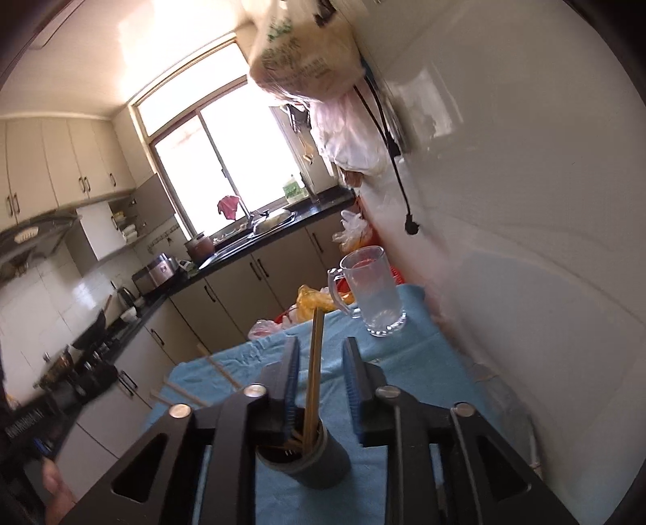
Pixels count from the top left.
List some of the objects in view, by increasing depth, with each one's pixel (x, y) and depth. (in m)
dark gray cylindrical holder: [328, 463], 0.214 m
wooden chopstick: [311, 419], 0.227 m
clear glass mug: [366, 270], 0.394 m
white plastic bag: [343, 131], 0.542 m
black power cord: [411, 227], 0.588 m
yellow plastic bag: [308, 299], 0.885 m
white plastic bag: [290, 319], 0.947 m
white plastic bag: [261, 328], 0.979 m
white plastic bag: [357, 231], 1.189 m
silver rice cooker: [162, 268], 1.535 m
red cloth: [227, 206], 1.682 m

